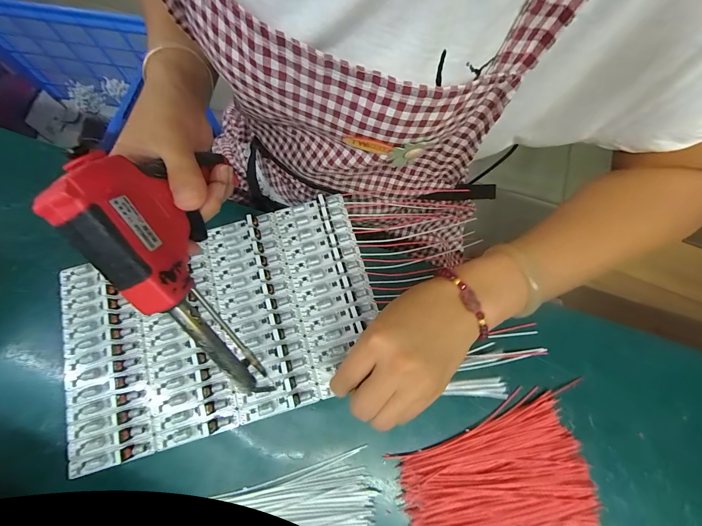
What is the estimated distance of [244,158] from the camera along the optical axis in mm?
431

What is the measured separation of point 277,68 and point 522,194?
1.290 metres

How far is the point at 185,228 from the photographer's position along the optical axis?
199 mm

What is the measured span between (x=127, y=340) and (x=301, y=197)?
24.2 cm

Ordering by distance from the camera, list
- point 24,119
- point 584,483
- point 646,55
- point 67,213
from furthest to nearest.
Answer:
point 24,119, point 584,483, point 646,55, point 67,213

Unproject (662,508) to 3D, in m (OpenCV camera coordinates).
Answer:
(0.262, 0.206, 0.249)

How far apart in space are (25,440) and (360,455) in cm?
53.1

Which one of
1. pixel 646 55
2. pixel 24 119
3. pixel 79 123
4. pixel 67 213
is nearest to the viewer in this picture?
pixel 67 213

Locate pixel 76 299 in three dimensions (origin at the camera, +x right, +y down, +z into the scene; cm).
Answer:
(-27.0, 3.5, 29.0)

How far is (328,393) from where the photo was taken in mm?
273

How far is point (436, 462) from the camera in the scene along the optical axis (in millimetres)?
254

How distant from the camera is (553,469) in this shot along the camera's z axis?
0.822 ft

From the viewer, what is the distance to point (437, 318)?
0.208 meters

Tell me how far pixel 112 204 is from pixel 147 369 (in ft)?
0.629

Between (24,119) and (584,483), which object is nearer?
(584,483)

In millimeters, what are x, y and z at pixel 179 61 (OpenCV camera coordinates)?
(-145, -171, 251)

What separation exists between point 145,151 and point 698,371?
1.619 feet

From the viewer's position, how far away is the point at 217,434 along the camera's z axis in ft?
0.865

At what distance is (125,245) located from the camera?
0.156 meters

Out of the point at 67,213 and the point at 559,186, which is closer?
the point at 67,213

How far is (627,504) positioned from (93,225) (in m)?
0.439

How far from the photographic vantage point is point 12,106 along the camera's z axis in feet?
3.289

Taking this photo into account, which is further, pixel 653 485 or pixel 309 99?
pixel 653 485
